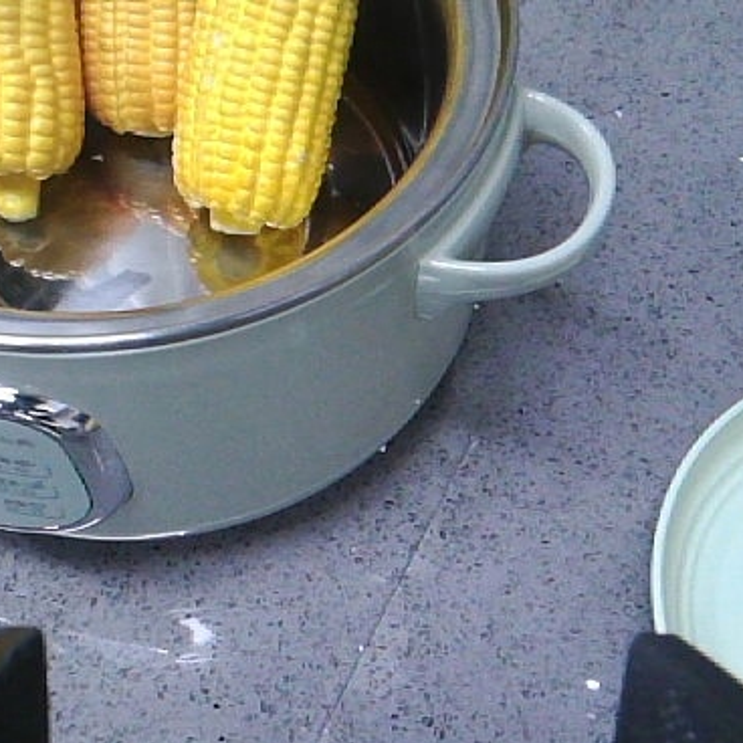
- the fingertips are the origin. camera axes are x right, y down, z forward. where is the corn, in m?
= (-0.105, -0.147, 0.186)
